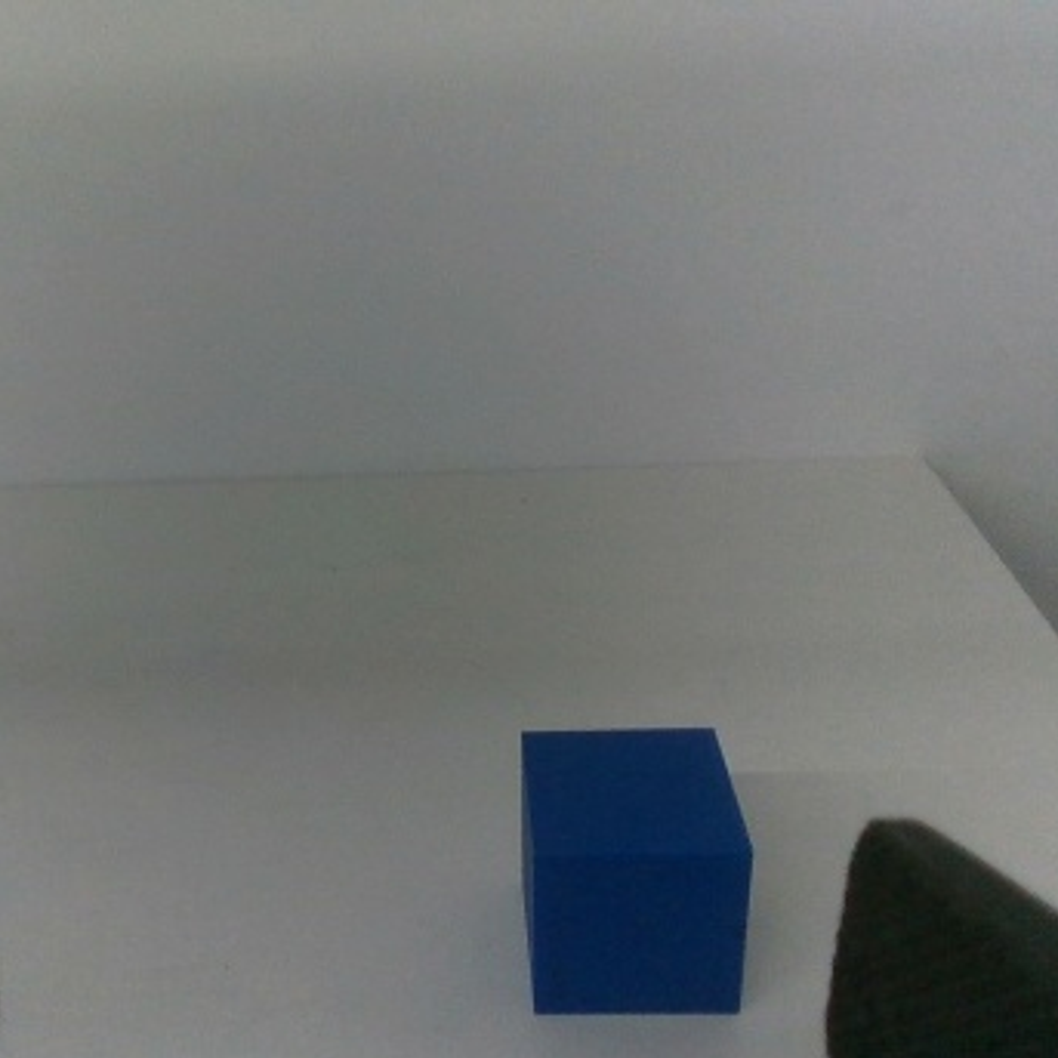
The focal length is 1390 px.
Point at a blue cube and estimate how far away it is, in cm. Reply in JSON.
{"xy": [633, 868], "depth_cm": 31.9}
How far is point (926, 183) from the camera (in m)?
0.59
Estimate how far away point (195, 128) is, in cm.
59.3
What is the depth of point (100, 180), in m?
0.60
